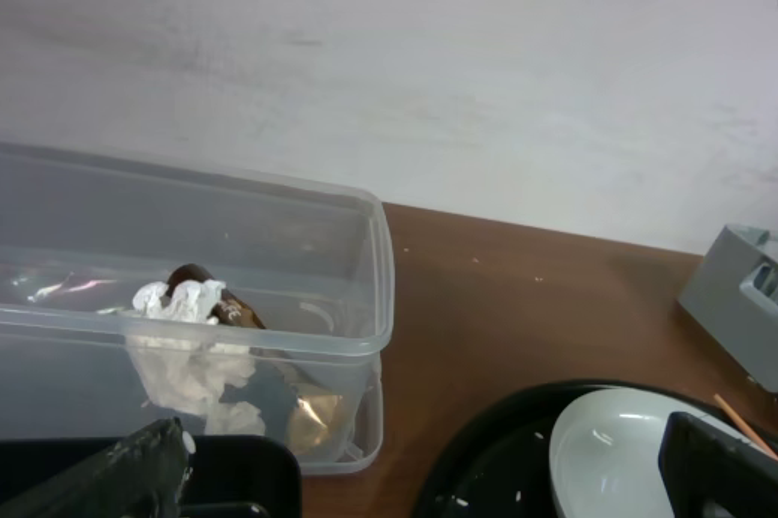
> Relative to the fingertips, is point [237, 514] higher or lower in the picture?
Lower
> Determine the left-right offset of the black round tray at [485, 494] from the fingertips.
Right: 3.3 cm
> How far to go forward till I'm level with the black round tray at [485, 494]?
~12.6 cm
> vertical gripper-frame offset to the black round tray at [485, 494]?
Down: 17.0 cm
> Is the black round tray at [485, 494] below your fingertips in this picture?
Yes
